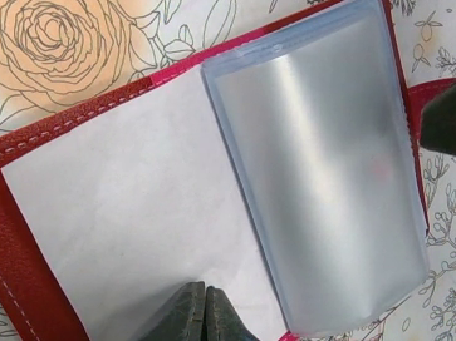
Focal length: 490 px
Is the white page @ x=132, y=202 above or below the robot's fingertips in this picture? above
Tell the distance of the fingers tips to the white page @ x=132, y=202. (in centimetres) 3.8 cm
